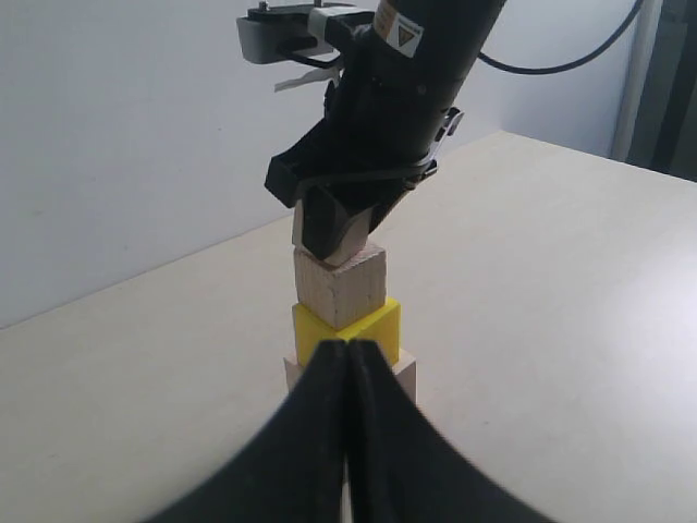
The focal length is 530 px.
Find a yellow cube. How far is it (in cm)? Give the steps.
Pixel: (378, 327)
Edges: (295, 331), (399, 331)
Apparent size = 399 − 295 = 104 px
Actual size ≈ 8.2 cm
Depth = focal length × actual size ÷ apparent size = 530 × 8.2 ÷ 104 = 41.8 cm
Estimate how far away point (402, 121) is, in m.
0.312
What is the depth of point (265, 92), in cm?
73.7
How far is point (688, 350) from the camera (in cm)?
55.1
